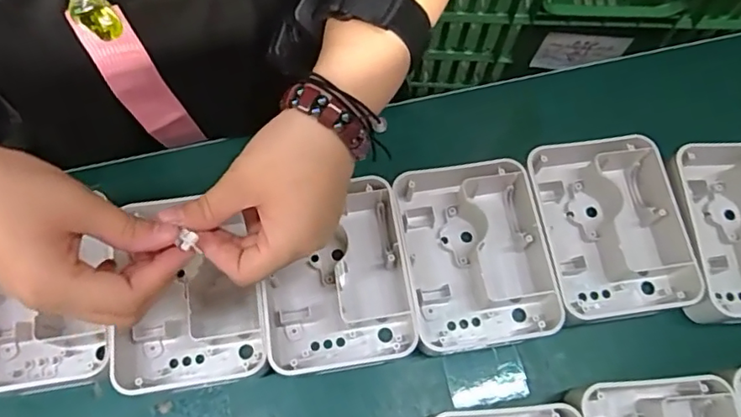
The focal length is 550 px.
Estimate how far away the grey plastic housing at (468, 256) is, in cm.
40.0
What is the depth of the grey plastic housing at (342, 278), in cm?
39.2
